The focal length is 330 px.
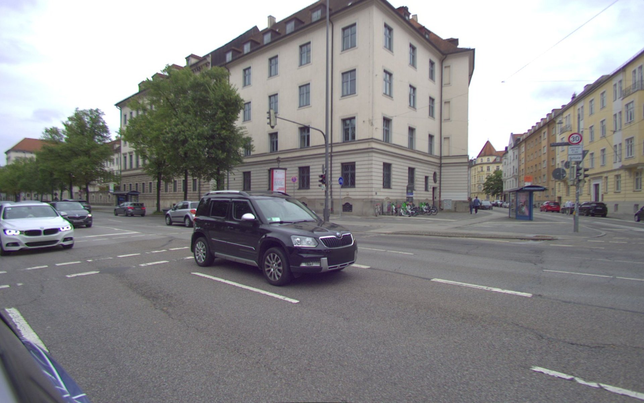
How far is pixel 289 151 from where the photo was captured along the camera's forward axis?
35264 mm

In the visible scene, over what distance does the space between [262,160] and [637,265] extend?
34.1 meters

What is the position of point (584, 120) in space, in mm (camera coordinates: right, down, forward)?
(40865, -11830, 51180)

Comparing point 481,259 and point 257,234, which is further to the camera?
point 481,259

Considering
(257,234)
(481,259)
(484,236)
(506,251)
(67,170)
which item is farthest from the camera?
(67,170)

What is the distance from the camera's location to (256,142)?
128ft

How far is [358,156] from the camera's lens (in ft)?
97.2

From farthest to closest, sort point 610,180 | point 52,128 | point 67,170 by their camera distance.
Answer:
point 52,128
point 67,170
point 610,180

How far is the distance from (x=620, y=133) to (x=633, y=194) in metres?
7.96

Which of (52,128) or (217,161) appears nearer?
(217,161)

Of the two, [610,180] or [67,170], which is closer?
[610,180]

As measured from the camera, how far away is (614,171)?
42.6 m

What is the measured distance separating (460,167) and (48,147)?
55.9 m

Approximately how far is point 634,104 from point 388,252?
44.0m

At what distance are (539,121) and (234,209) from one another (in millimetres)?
88345

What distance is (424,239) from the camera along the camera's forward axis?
1319 cm

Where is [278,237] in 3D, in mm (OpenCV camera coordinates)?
(-706, 671, 6200)

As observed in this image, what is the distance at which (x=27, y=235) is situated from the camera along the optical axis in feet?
33.5

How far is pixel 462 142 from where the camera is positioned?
38.8 metres

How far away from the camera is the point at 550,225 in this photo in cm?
1977

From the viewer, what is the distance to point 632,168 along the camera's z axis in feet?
126

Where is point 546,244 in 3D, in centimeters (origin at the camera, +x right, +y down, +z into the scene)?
(793, 147, 1153)

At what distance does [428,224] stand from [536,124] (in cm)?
7264
